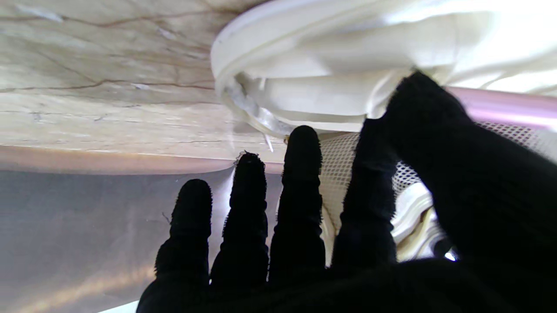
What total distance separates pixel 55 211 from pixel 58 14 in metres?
0.34

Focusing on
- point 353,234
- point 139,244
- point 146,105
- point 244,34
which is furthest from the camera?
point 139,244

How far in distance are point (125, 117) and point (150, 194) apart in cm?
24.1

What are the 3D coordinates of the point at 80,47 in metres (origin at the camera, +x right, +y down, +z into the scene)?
(-0.082, -0.045, 0.097)

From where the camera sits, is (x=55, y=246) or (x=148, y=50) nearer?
(x=148, y=50)

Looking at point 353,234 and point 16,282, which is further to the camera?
point 16,282

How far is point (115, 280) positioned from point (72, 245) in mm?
75

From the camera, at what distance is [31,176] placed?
0.30 metres

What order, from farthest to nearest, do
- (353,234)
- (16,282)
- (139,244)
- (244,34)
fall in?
(139,244) > (16,282) > (353,234) > (244,34)

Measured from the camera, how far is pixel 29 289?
0.904ft

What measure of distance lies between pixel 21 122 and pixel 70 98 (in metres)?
0.11

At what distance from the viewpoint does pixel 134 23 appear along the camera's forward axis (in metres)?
0.08

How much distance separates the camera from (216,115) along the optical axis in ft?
0.65

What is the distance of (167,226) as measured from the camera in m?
0.40

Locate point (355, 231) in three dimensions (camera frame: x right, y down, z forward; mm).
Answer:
(35, 35, 109)

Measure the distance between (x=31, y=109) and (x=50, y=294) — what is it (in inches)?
10.05

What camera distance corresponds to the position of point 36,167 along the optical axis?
0.31m

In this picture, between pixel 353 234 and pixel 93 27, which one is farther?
pixel 353 234

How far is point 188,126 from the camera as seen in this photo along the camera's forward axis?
231mm

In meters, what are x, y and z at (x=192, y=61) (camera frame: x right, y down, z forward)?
(-0.040, -0.044, 0.110)

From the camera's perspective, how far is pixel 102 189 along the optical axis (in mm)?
352

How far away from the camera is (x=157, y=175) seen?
0.41 meters

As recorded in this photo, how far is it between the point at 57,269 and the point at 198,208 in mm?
326
